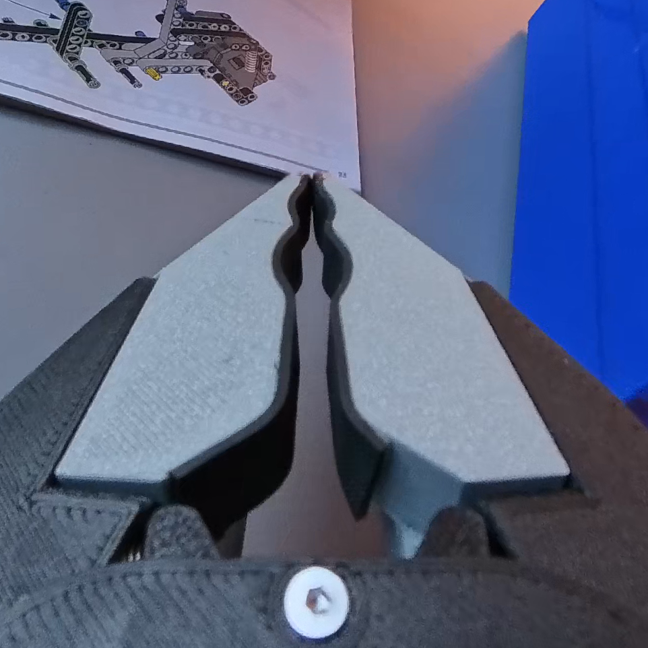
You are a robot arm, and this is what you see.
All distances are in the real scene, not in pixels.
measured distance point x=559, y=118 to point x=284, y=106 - 13 centimetres.
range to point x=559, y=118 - 24 centimetres.
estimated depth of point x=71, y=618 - 5 centimetres.
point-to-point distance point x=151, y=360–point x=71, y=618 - 3 centimetres.
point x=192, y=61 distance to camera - 20 centimetres.
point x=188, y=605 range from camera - 5 centimetres.
